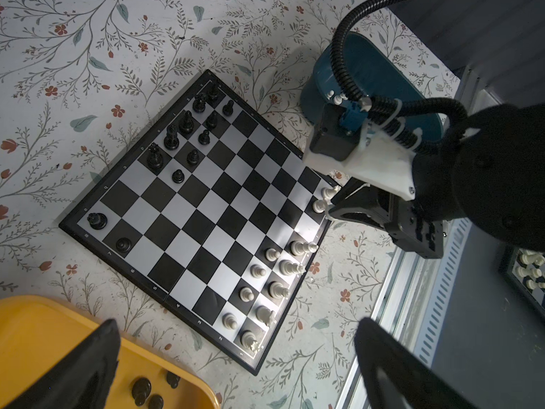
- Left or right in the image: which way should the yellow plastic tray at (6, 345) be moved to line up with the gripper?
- Right.
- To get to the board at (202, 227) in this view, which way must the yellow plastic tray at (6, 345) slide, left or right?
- Right.
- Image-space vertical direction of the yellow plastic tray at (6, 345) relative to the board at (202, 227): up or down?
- Down.
